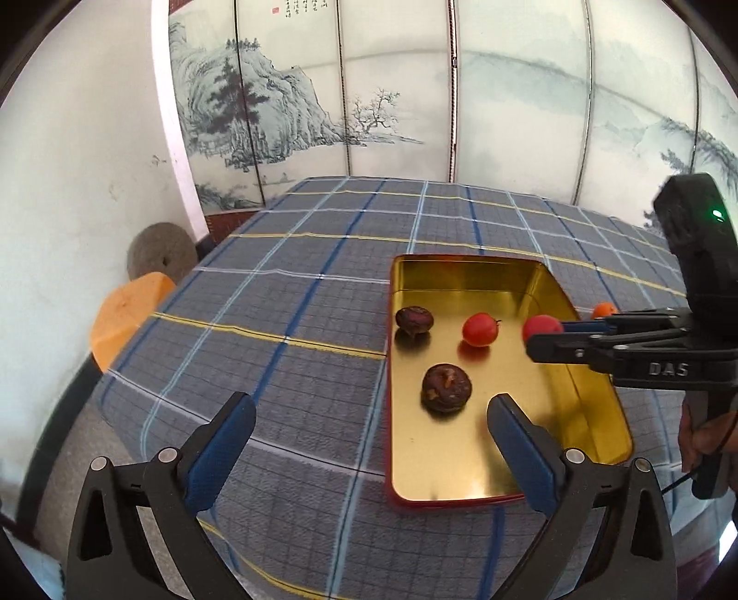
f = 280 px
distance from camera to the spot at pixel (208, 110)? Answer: 994 mm
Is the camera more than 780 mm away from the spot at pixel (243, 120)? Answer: yep
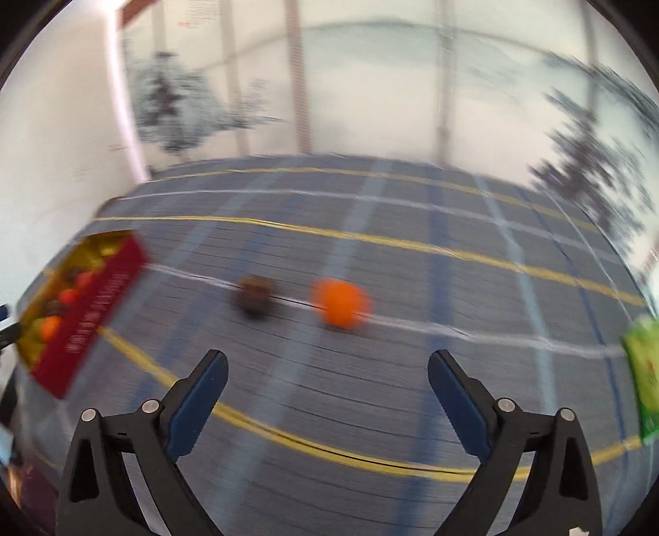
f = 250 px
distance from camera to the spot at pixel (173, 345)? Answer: 186 mm
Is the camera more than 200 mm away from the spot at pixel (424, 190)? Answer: yep
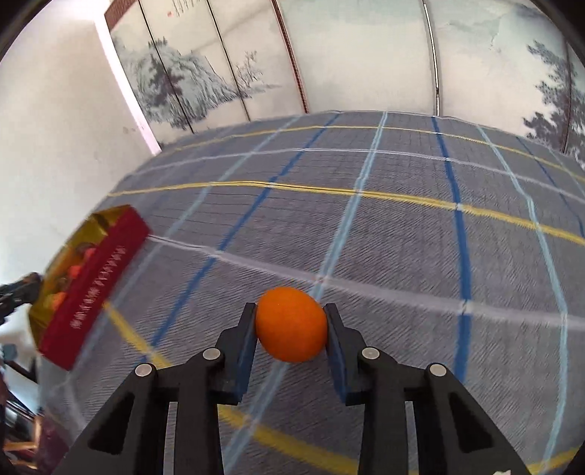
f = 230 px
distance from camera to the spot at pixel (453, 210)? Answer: 175 mm
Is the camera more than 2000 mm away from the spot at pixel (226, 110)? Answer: nope
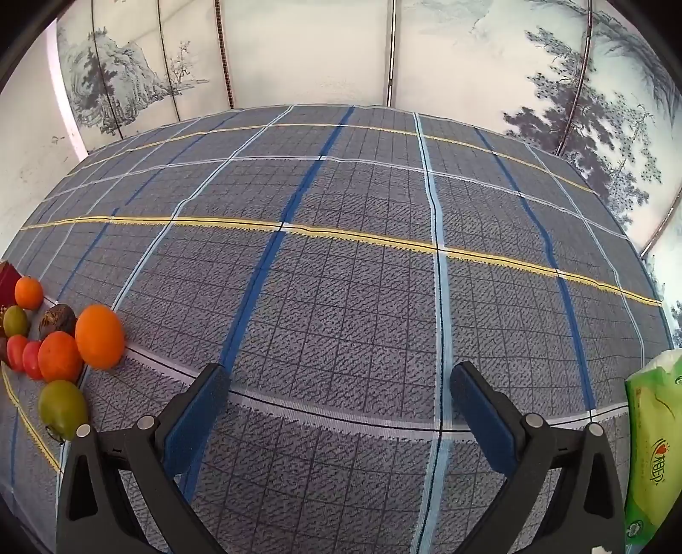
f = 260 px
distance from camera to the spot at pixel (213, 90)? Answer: 621 mm
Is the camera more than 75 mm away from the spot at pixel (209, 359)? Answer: yep
